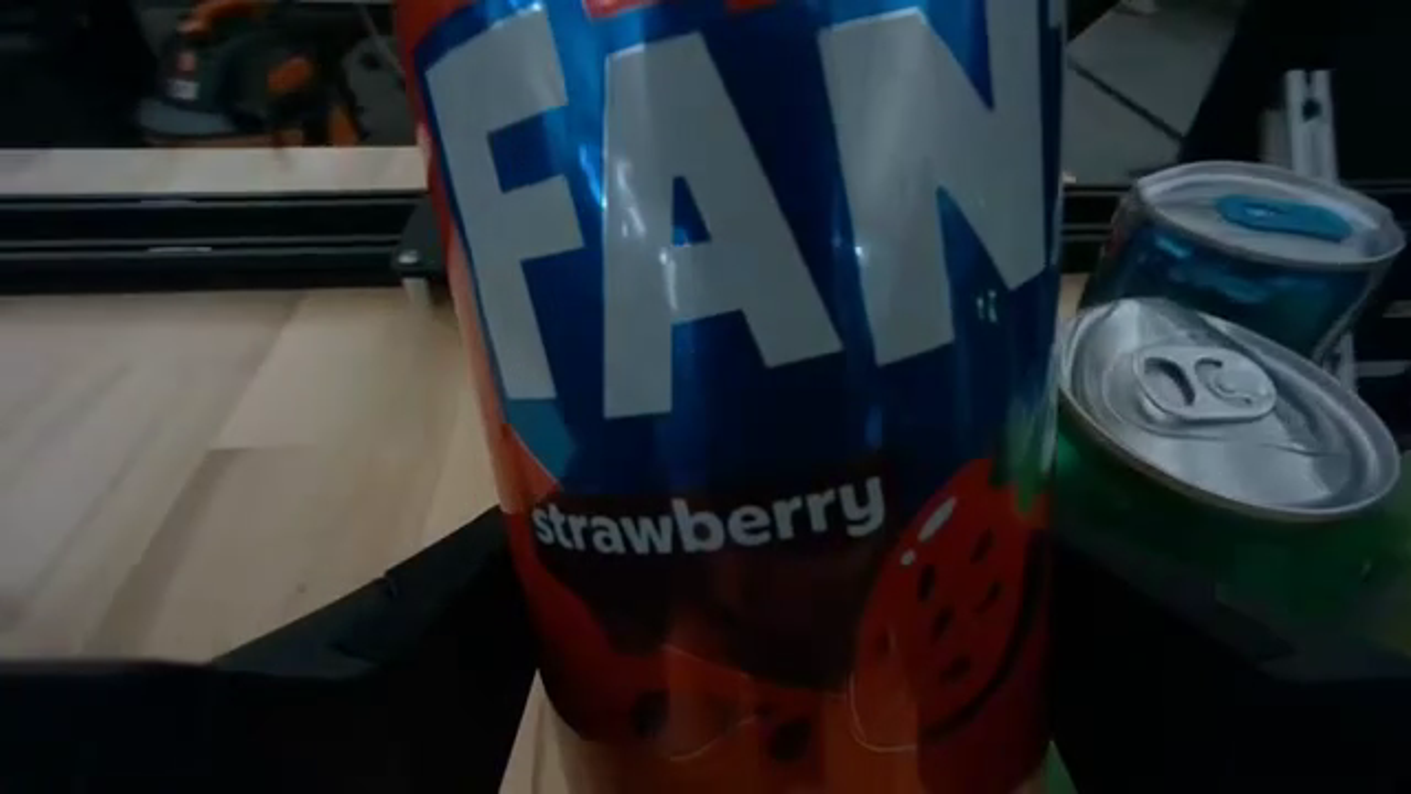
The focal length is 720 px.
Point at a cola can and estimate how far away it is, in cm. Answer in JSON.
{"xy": [746, 175], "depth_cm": 5.8}
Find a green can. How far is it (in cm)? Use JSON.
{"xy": [1231, 462], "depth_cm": 11.1}
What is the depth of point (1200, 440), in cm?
11.3
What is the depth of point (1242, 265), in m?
0.146
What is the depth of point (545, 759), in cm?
19.3
